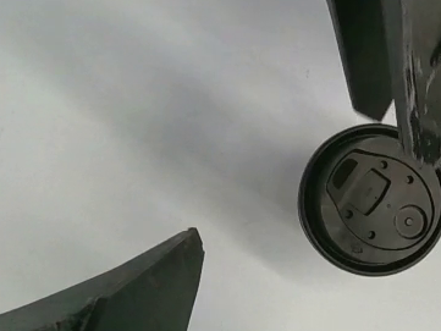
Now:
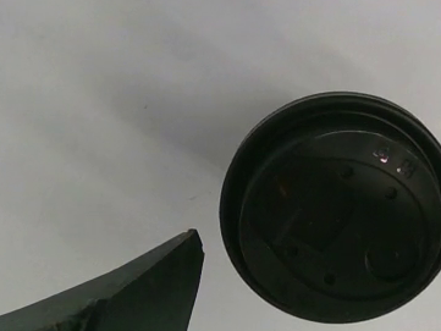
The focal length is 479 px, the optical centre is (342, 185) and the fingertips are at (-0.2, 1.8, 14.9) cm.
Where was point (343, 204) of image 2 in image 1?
[380, 184]
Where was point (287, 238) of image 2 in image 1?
[346, 204]
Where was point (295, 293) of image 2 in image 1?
[349, 243]
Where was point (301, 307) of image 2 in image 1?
[352, 254]
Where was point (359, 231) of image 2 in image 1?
[390, 203]
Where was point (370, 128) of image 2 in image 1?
[397, 139]
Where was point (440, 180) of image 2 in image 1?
[438, 177]
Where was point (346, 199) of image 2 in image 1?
[382, 181]
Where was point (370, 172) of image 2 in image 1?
[397, 165]
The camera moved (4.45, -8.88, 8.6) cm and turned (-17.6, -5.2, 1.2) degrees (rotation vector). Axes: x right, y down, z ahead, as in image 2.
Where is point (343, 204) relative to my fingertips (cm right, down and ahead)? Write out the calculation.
Same point in image 1: (380, 184)
Lens distortion: small
Corrected for the turn = (380, 184) rotated by (17.6, 5.2, -1.2) degrees = (426, 30)
Parallax in y = 30 − 204 = -174 px
Pixels from centre = 30 − 185 = -155 px
Depth = (focal length × move down − pixels from centre × move ahead) ÷ parallax = (479 × (-8.88) − (-155) × 8.6) ÷ (-174) = (-4253.52 − (-1333)) ÷ (-174) = -2920.52 ÷ (-174) = 16.8 cm
Right of the camera = (x − centre x) × depth ÷ focal length = (343 − 342) × 16.8 ÷ 479 = 0.0 cm
Down from the camera = (y − centre y) × depth ÷ focal length = (204 − 185) × 16.8 ÷ 479 = 0.7 cm
Offset = (right, down, depth) − fingertips = (0.0, 0.7, 16.8) − (-0.2, 1.8, 14.9) = (0.2, -1.1, 1.9) cm
If I closed now, would that point be between the fingertips? no
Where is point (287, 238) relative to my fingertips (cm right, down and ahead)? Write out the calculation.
Same point in image 1: (346, 204)
Lens distortion: small
Corrected for the turn = (346, 204) rotated by (17.6, 5.2, -1.2) degrees = (390, 53)
Parallax in y = 53 − 238 = -185 px
Pixels from centre = 53 − 185 = -132 px
Depth = (focal length × move down − pixels from centre × move ahead) ÷ parallax = (479 × (-8.88) − (-132) × 8.6) ÷ (-185) = (-4253.52 − (-1135.2)) ÷ (-185) = -3118.32 ÷ (-185) = 16.9 cm
Right of the camera = (x − centre x) × depth ÷ focal length = (287 − 342) × 16.9 ÷ 479 = -1.9 cm
Down from the camera = (y − centre y) × depth ÷ focal length = (238 − 185) × 16.9 ÷ 479 = 1.9 cm
Offset = (right, down, depth) − fingertips = (-1.9, 1.9, 16.9) − (-0.2, 1.8, 14.9) = (-1.7, 0.1, 2.0) cm
If I closed now, would that point be between the fingertips? maybe
